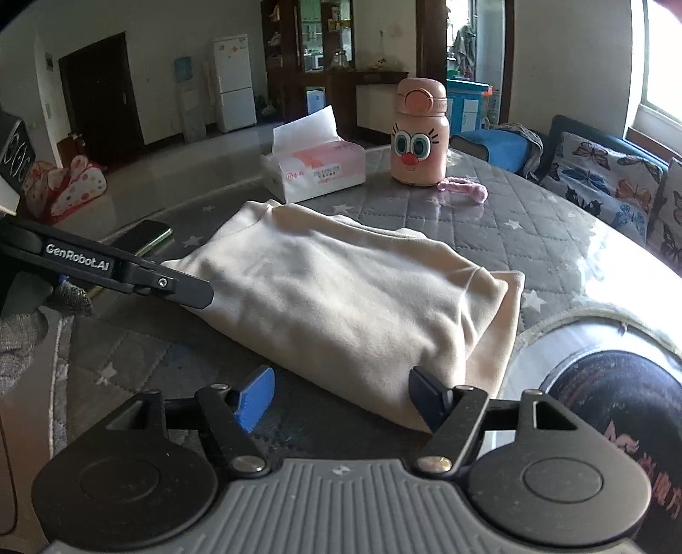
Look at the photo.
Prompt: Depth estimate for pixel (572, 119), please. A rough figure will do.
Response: Somewhere near 47 in.

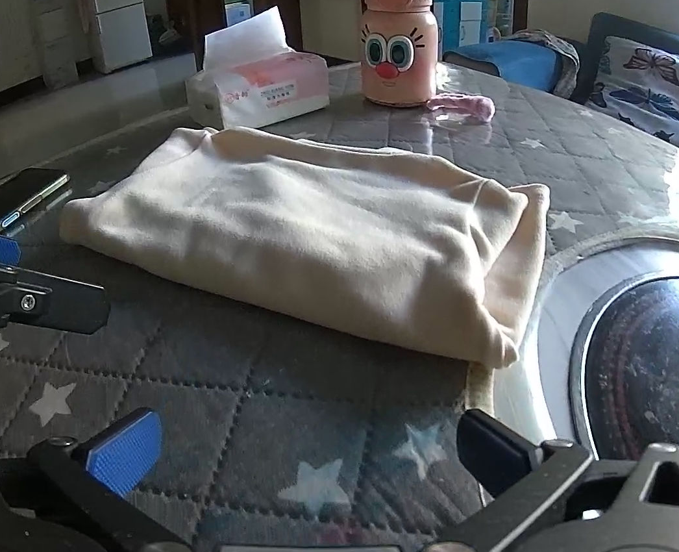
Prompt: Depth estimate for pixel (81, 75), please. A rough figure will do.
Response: Somewhere near 152 in.

